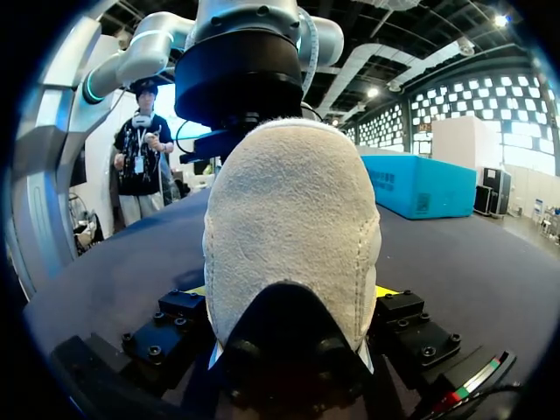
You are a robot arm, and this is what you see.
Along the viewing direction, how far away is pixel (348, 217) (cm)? Around 6.1 centimeters
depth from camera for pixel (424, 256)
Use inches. Around 7.7 inches
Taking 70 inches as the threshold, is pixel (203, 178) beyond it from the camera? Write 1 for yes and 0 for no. 1
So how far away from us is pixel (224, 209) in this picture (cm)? Around 6.3 centimeters
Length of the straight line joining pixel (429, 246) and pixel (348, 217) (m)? Around 0.256 meters
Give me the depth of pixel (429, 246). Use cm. Around 22.4 centimeters
